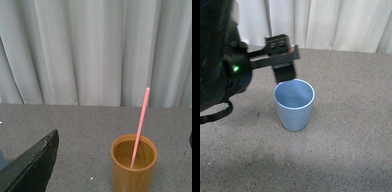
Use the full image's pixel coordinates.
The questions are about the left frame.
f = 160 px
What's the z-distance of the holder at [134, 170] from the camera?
around 25 cm
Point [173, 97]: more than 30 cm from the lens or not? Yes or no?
yes
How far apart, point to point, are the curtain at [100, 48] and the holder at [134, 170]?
around 39 cm
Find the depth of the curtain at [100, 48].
around 52 cm
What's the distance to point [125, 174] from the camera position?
around 26 cm
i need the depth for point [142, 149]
around 32 cm
